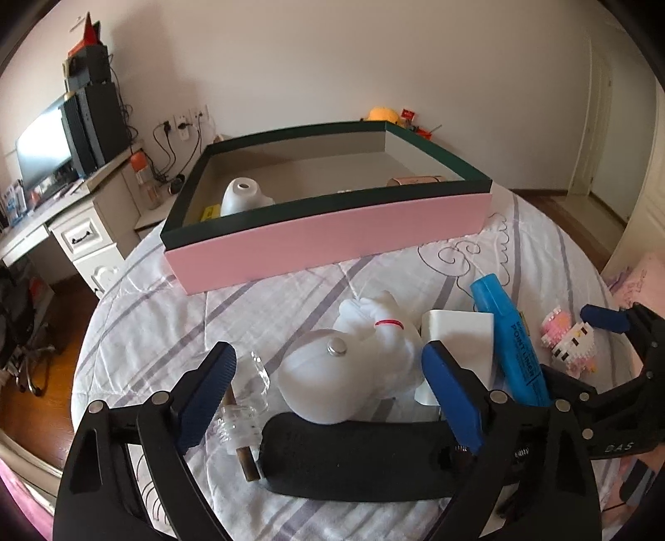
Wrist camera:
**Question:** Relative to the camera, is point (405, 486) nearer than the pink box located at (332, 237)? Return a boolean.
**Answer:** True

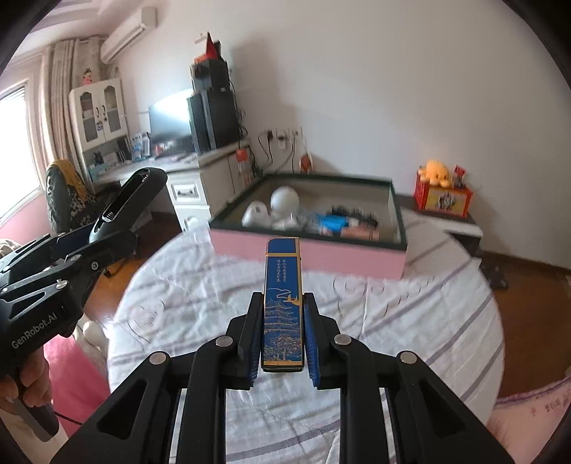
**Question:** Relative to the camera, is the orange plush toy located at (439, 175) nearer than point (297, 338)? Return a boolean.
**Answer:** False

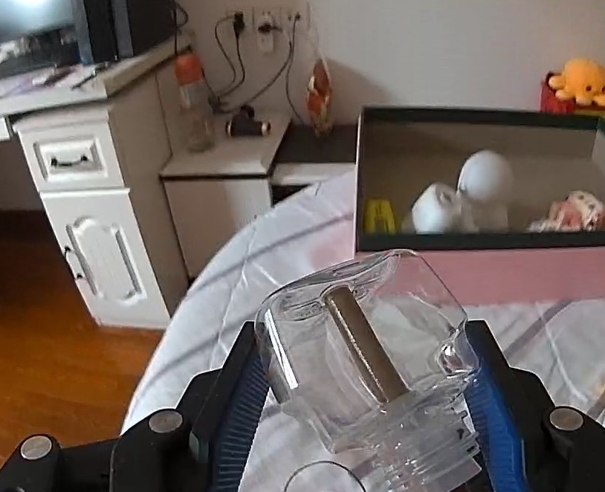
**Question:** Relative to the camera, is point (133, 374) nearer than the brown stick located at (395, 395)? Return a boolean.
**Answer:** False

